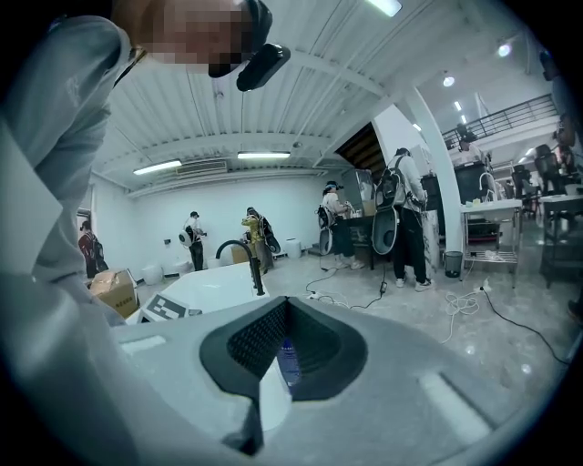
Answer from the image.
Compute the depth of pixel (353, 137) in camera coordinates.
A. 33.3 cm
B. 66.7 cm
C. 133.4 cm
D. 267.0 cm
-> D.
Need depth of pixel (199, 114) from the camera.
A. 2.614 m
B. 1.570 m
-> B.
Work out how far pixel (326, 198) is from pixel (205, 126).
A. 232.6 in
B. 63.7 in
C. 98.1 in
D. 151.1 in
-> C.
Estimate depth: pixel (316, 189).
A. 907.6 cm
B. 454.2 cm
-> B.
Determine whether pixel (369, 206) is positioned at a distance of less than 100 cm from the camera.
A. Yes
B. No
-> B.
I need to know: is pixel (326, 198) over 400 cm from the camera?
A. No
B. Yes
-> A.
